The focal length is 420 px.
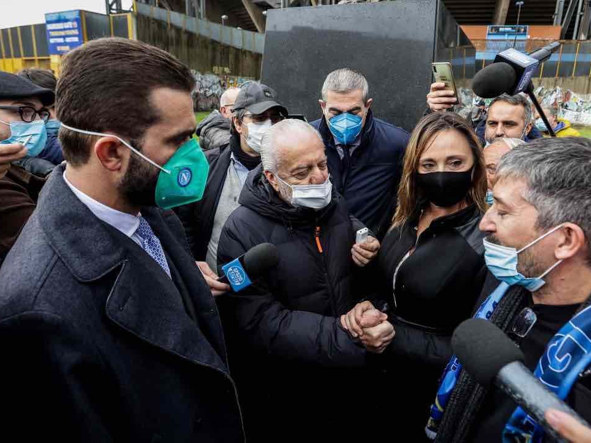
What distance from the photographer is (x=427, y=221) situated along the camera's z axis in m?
2.38

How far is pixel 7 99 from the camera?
8.26 feet

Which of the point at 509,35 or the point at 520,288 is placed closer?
the point at 520,288

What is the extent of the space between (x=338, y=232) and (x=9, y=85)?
6.82ft

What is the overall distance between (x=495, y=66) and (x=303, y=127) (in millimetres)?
1074

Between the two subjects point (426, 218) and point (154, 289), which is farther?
point (426, 218)

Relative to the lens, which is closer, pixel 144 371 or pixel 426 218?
pixel 144 371

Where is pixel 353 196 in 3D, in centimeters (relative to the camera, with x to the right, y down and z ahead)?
(46, -20, 330)

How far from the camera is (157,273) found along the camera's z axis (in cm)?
144

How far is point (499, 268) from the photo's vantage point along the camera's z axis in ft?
5.18

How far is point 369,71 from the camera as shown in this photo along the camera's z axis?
4.06 m

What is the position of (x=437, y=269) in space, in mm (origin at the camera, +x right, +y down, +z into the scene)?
(727, 247, 2106)

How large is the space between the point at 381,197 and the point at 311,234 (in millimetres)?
1245

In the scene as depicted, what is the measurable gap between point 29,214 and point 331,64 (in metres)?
3.00

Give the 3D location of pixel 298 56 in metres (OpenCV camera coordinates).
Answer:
(0.04, -1.72, 4.37)

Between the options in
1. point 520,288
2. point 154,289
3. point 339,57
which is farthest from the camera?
point 339,57

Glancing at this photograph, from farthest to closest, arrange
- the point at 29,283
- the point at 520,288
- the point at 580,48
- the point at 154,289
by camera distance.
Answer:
1. the point at 580,48
2. the point at 520,288
3. the point at 154,289
4. the point at 29,283

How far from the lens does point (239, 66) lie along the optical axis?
2020 cm

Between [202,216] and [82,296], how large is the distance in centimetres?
202

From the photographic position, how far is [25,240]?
1.30 metres

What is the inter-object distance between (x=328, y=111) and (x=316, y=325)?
1.92m

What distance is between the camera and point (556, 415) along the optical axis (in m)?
0.86

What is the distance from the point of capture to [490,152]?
107 inches
